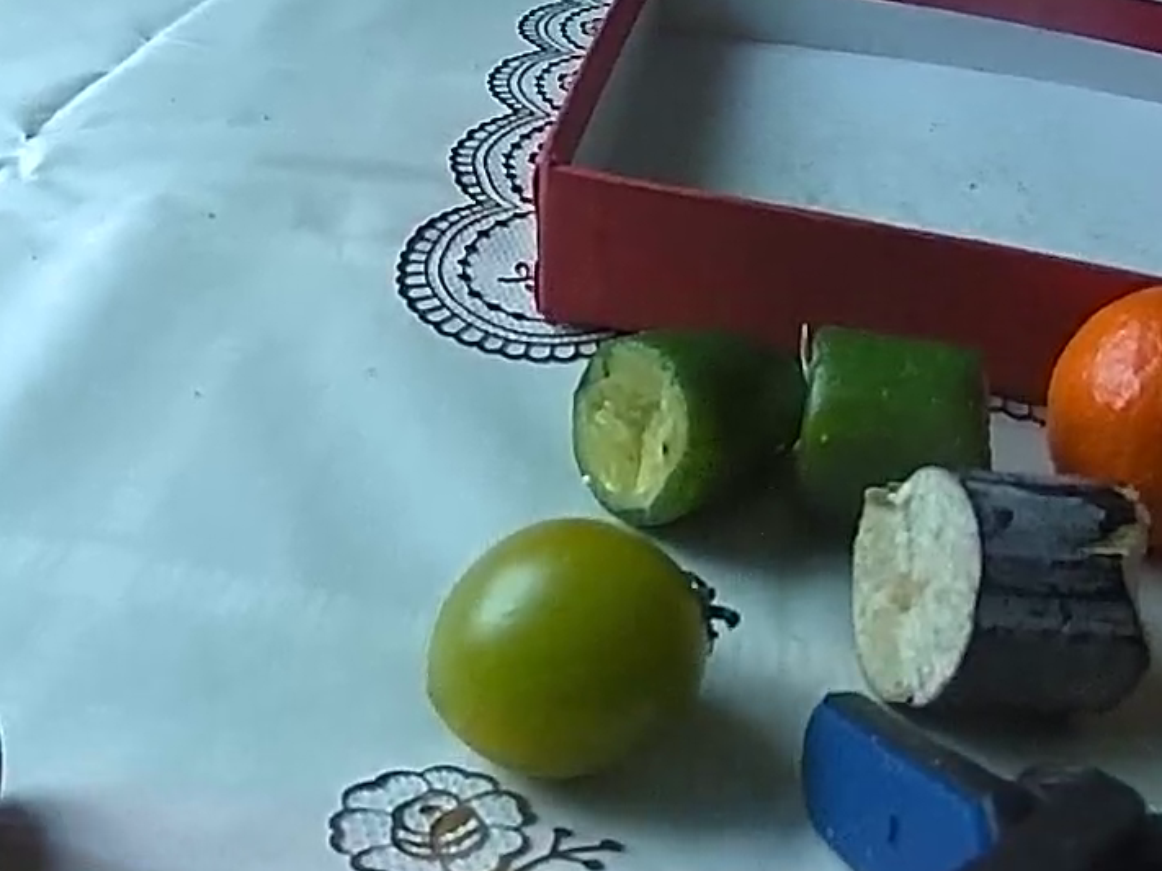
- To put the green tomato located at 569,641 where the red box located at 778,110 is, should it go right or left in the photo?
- Right.
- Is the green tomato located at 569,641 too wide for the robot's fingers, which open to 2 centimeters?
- Yes.
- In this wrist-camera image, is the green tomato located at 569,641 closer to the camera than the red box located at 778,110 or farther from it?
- Closer.
